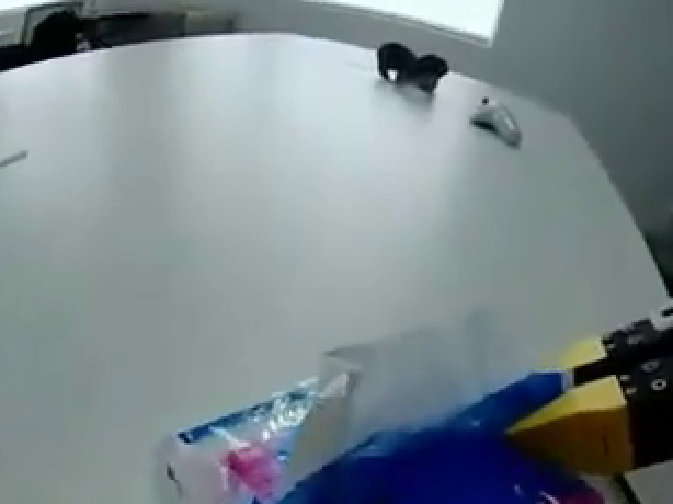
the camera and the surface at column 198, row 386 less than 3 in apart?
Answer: No.
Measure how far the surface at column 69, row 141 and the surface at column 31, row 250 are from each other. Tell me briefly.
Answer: Around 7.9 in.
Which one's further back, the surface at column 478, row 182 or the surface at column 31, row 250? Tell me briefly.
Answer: The more distant is the surface at column 478, row 182.
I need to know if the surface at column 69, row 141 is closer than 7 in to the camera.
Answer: No.
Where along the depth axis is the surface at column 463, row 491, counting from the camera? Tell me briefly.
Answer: I'd estimate 4.8 in.
